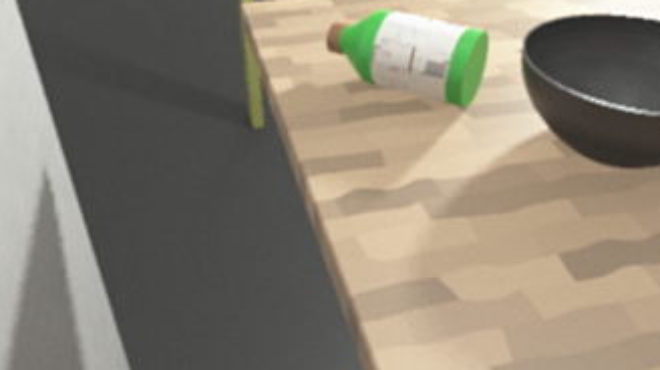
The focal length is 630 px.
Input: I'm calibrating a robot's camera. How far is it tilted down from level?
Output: approximately 37°
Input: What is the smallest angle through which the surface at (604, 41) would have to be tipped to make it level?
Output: approximately 71°
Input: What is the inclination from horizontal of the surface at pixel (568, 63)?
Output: approximately 58°
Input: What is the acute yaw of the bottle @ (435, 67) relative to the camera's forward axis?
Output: approximately 60°
